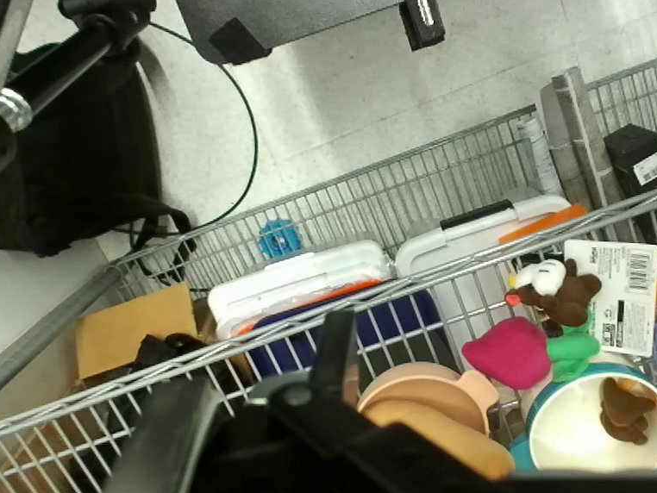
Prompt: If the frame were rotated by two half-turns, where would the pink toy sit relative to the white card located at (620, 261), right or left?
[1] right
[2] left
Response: 2

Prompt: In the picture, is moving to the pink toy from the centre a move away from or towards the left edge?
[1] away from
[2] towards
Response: 1

